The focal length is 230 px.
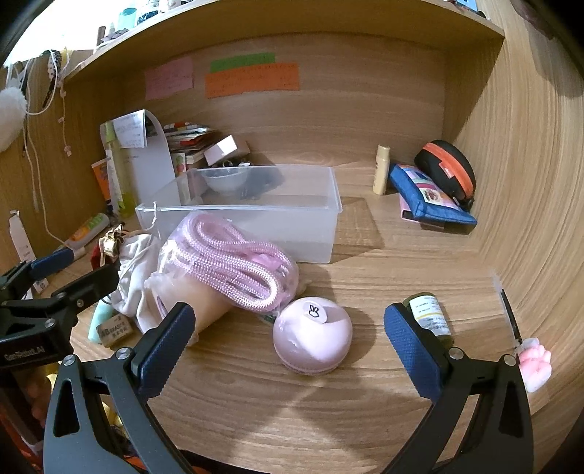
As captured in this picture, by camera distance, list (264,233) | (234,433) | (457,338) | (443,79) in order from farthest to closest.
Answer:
1. (443,79)
2. (264,233)
3. (457,338)
4. (234,433)

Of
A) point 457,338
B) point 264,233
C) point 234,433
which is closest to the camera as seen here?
point 234,433

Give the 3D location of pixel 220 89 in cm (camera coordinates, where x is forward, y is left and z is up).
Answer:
(39.0, 14.6, 33.1)

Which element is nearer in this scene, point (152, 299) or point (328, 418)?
point (328, 418)

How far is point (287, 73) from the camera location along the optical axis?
1.180 ft

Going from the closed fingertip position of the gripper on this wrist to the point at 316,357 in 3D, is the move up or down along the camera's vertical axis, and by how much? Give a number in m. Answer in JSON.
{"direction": "down", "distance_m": 0.041}

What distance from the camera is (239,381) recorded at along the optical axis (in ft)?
0.49

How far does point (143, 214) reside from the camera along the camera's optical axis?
247 mm

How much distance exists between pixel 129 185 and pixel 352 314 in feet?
1.60

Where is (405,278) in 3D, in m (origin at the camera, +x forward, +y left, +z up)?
(0.238, -0.138, -0.041)

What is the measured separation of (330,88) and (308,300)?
0.41 metres

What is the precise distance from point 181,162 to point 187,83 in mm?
207

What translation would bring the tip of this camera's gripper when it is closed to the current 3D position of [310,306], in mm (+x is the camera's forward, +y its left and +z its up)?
(32, -15, -10)

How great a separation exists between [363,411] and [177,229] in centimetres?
20.7

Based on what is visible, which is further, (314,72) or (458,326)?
(314,72)

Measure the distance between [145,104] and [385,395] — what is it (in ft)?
2.29

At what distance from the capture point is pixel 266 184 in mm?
376

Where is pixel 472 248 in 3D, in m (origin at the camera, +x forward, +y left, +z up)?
(0.272, -0.294, -0.010)

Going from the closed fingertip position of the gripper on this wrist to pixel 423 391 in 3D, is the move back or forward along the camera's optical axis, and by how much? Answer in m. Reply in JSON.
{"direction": "back", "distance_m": 0.072}

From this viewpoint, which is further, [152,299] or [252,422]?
[152,299]

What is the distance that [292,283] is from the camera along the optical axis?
0.19 meters

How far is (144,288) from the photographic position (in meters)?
0.17

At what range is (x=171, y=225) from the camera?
25.5 centimetres

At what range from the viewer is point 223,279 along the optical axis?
16.8 centimetres

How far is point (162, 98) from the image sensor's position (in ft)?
1.31

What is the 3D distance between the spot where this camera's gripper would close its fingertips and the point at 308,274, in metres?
0.13

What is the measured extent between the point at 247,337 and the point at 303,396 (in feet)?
0.24
